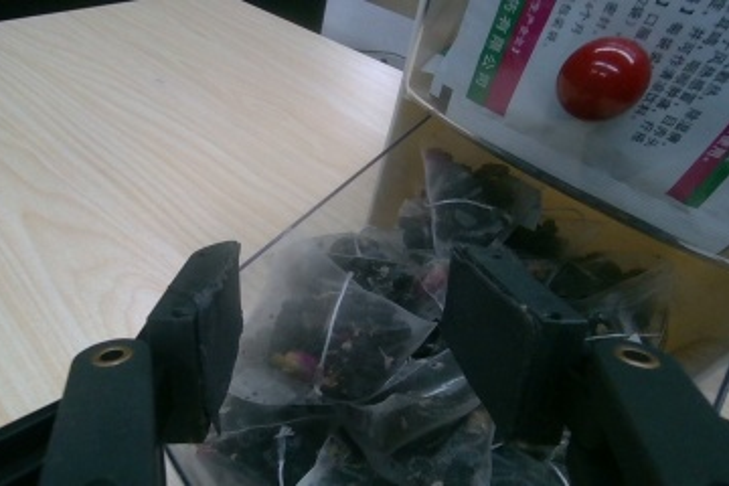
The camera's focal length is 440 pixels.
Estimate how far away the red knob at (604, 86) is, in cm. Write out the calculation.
Physical span ≈ 1.7 cm
Edge pixels: (604, 37), (604, 118)
Span in the image = 118 − 37 = 81 px
Distance from the camera = focal length × physical span ÷ span in the image = 440 × 1.7 ÷ 81 = 9.2 cm
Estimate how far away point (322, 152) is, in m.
0.312
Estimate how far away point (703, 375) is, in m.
0.130
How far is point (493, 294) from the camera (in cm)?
8.1
